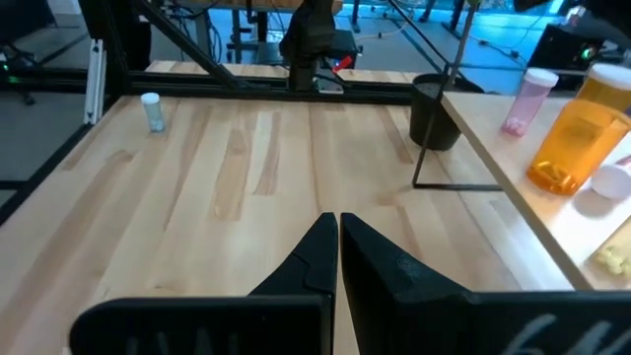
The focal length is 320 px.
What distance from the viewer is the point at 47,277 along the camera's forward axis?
1.070ft

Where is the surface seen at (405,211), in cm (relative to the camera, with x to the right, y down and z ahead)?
(12.6, 5.0, 43.8)

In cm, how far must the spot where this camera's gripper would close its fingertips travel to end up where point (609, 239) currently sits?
20.5

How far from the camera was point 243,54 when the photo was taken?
2907 millimetres

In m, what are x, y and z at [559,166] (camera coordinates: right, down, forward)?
(0.194, -0.007, 0.250)

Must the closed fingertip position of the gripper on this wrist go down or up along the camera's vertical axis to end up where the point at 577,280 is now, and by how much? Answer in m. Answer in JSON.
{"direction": "down", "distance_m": 0.048}

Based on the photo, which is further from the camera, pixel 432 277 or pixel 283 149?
pixel 283 149

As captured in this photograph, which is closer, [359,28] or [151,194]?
[151,194]

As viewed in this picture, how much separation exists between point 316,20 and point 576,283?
516 mm

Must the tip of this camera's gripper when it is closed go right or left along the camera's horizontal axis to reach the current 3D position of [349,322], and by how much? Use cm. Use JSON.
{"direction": "right", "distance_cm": 2.5}

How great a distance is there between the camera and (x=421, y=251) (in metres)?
0.39

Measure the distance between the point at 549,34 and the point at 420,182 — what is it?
3533 millimetres

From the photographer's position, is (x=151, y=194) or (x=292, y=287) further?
(x=151, y=194)

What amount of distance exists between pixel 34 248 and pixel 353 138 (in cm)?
46.3

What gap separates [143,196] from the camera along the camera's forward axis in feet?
1.40

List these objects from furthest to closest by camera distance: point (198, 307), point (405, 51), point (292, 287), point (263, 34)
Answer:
point (405, 51) > point (263, 34) > point (292, 287) > point (198, 307)

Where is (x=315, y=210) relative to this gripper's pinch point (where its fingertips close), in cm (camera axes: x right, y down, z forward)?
(-0.7, 2.9, 31.9)

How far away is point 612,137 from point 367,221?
0.26 meters

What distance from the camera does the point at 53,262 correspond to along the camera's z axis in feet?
1.12

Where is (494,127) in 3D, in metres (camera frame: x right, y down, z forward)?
(0.190, -0.050, 0.334)

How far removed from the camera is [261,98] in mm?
658

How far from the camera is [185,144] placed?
1.719 feet

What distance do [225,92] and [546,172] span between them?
0.56 m

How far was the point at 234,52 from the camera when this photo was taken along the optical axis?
9.537 feet

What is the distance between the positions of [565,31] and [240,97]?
3.48 m

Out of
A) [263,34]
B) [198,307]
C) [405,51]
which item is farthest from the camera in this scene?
[405,51]

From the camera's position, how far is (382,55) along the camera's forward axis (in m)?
3.29
